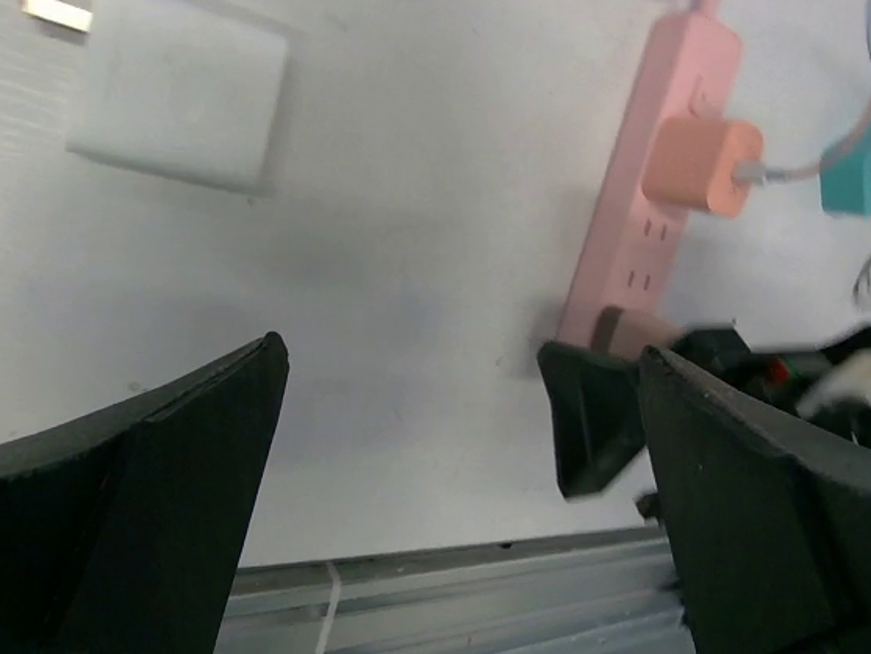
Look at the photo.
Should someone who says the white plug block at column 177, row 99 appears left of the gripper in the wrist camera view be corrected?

no

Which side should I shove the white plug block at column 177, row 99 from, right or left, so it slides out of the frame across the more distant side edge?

left

